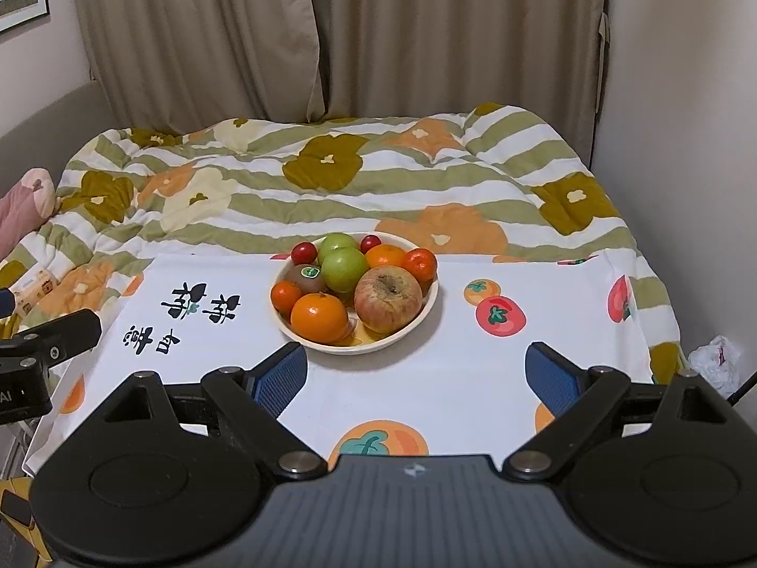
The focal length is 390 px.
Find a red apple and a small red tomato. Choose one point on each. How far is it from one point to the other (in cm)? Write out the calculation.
Red apple: pixel (387, 295), depth ~ 39.6 cm
Small red tomato: pixel (420, 262), depth ~ 44.3 cm
Difference across the image ~ 4.7 cm
Depth difference = 44.3 - 39.6 = 4.7 cm
Total distance = sqrt(difference across the image**2 + depth difference**2) = sqrt(4.7**2 + 4.7**2) = 6.6 cm
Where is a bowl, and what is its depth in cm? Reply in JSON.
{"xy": [361, 348], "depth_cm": 38.1}
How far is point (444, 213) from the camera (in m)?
0.910
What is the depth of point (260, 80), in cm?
127.9
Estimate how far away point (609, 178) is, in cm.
131.3
